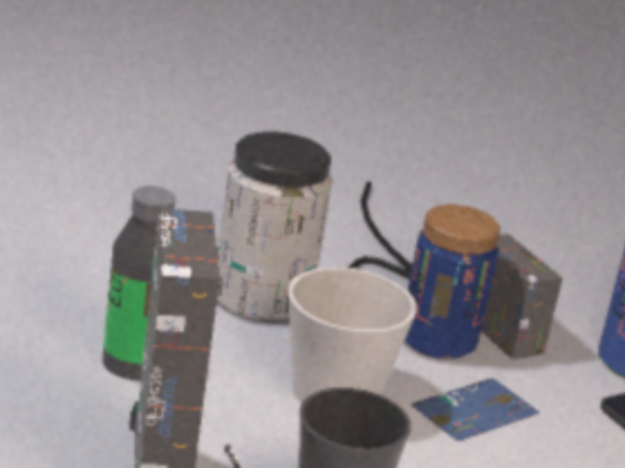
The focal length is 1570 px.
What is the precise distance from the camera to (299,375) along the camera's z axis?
112.2 cm

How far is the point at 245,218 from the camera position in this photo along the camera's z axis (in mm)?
1192

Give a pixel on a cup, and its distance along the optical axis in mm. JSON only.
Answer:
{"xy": [346, 348], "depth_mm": 1085}

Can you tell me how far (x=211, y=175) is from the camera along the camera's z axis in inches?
57.36

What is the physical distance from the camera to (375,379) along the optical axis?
1.11 metres

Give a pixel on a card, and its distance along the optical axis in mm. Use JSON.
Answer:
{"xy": [476, 408], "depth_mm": 1159}

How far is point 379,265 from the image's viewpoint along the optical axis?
4.394 ft

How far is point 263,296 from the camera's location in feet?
3.98

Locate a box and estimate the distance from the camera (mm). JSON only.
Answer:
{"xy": [520, 301], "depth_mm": 1212}

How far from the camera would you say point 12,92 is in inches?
61.44
